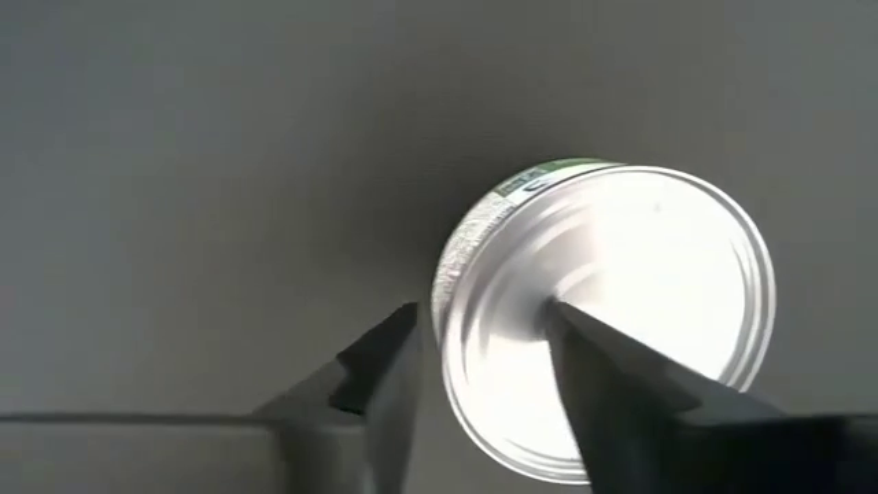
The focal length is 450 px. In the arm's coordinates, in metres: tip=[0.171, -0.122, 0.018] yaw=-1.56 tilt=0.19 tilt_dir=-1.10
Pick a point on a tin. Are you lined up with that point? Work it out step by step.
Tin: pixel (623, 239)
Where the gripper would land: (483, 328)
Gap right in the picture ≈ 0.027 m
Gap up in the picture ≈ 0.024 m
Picture right, in the arm's axes = (cos(yaw), sin(yaw)) = (cos(-1.56), sin(-1.56)) = (0.011, -1.000)
Picture up, in the arm's axes = (-sin(yaw), cos(yaw)) = (1.000, 0.011)
Move = gap right · picture right + gap up · picture up = 0.027 · (0.011, -1.000) + 0.024 · (1.000, 0.011) = (0.024, -0.027) m
New position = tip + move = (0.171, -0.122) + (0.024, -0.027) = (0.195, -0.149) m
Length of the move = √(0.024² + (-0.027)²) = 0.036 m
Lined up (within 0.02 m)? 0.036 ≥ 0.02, so no
